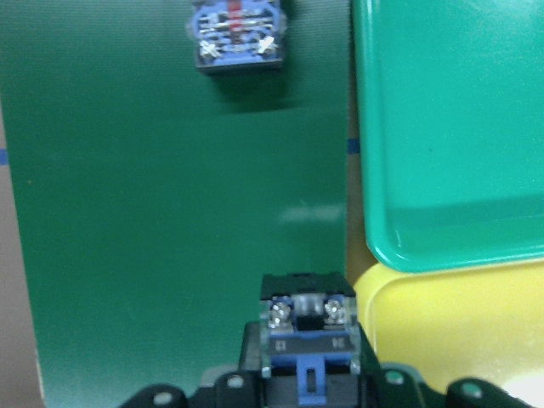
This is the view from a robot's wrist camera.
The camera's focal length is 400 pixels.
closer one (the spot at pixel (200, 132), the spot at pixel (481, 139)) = spot at pixel (200, 132)
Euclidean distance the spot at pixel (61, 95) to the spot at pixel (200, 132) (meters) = 0.06
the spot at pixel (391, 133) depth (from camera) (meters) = 0.24
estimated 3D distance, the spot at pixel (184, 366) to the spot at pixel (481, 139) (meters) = 0.22
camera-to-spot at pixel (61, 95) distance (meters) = 0.17
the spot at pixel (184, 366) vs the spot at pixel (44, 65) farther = spot at pixel (184, 366)
